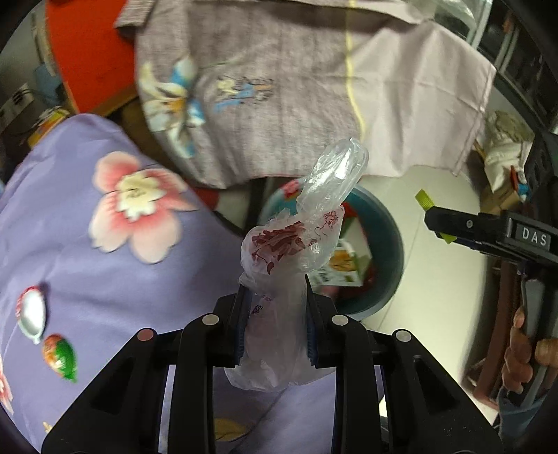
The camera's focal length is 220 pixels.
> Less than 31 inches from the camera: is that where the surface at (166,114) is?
Yes
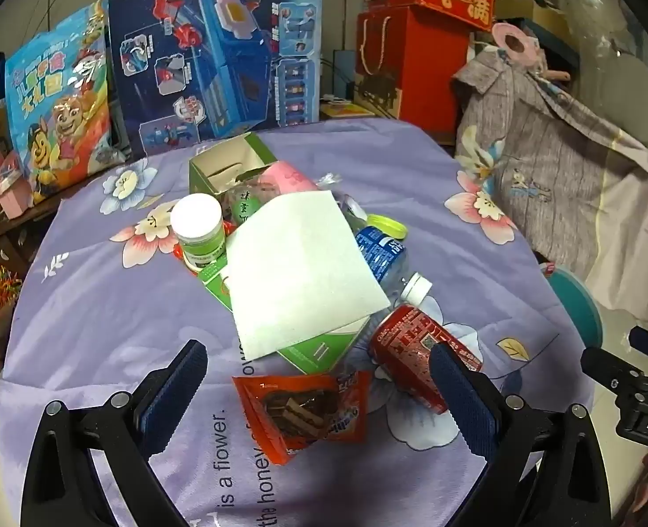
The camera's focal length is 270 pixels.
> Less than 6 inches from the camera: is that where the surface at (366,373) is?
No
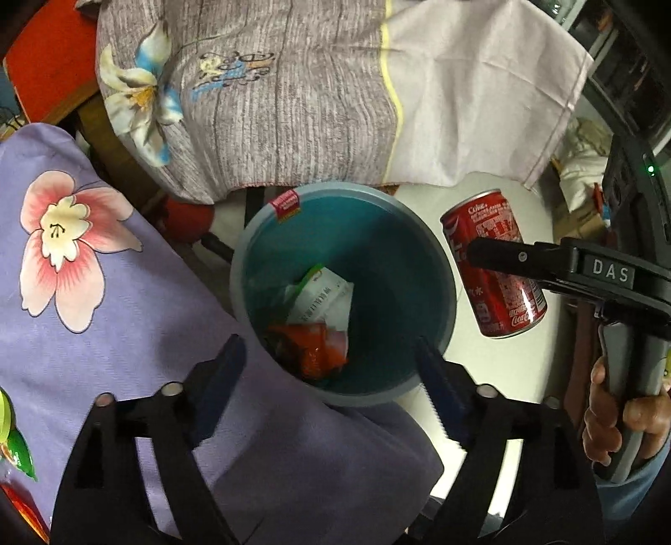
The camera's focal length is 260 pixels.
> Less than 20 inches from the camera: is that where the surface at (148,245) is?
Yes
